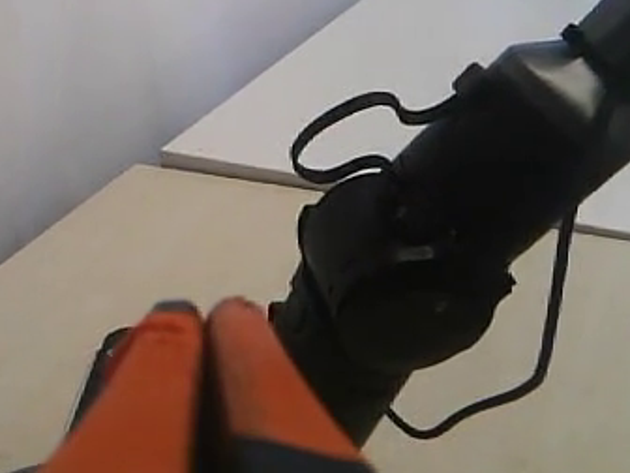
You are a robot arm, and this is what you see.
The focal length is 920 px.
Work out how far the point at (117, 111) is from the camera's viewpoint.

around 107.4 cm

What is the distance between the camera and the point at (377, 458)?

around 63.1 cm

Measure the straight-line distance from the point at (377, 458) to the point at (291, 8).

around 92.0 cm

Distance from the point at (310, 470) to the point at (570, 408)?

around 62.0 cm

